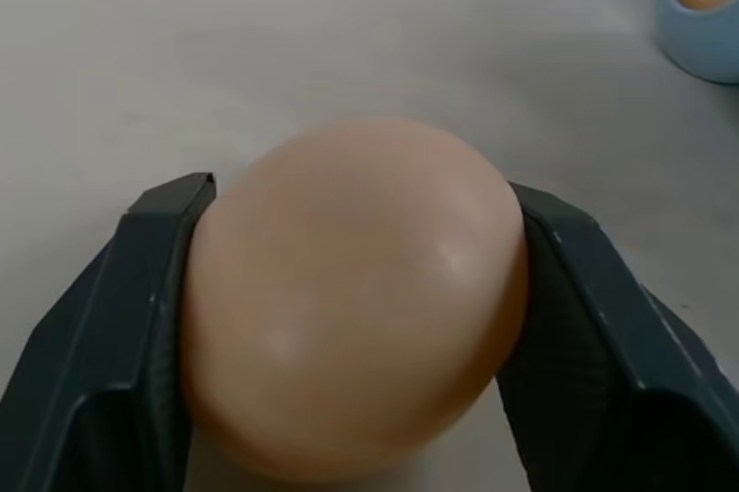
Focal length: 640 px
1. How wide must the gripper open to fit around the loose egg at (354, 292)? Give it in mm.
38 millimetres
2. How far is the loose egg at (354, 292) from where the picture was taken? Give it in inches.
3 inches
